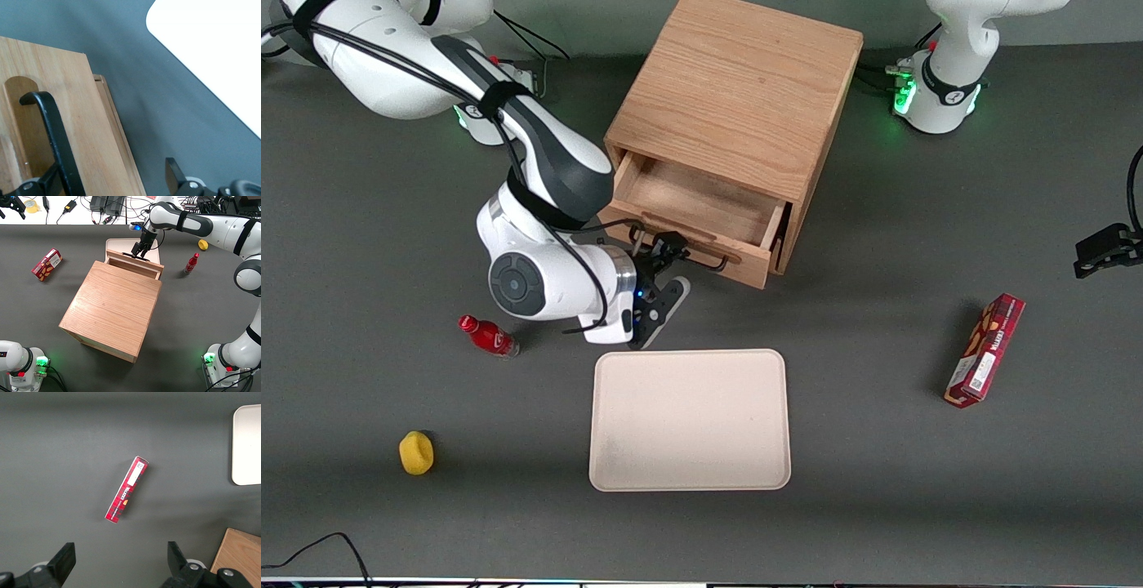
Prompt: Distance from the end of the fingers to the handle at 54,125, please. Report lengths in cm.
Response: 6.4 cm

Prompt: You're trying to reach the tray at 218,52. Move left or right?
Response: right

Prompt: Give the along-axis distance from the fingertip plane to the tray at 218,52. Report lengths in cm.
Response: 15.3 cm

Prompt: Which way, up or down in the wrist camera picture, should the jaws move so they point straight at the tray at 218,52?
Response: up

